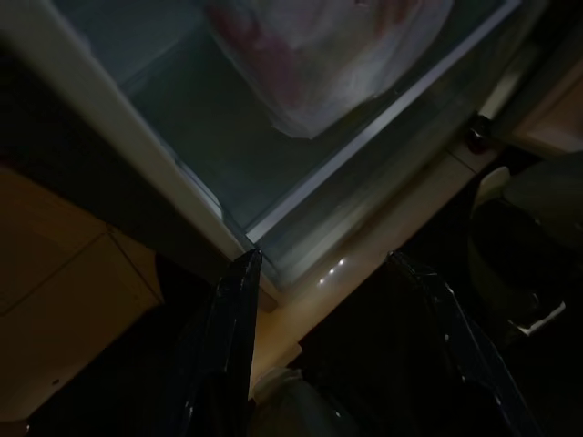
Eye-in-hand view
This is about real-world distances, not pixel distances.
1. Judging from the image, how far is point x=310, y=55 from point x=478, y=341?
approximately 0.243 m
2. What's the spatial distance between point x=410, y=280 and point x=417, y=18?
approximately 0.269 m
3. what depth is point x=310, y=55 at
approximately 0.267 m
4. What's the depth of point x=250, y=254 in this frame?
approximately 0.105 m
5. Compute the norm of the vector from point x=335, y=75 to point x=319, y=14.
approximately 0.049 m
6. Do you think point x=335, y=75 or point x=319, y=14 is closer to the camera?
point x=319, y=14
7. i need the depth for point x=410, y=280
approximately 0.090 m
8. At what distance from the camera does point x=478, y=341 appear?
approximately 0.070 m
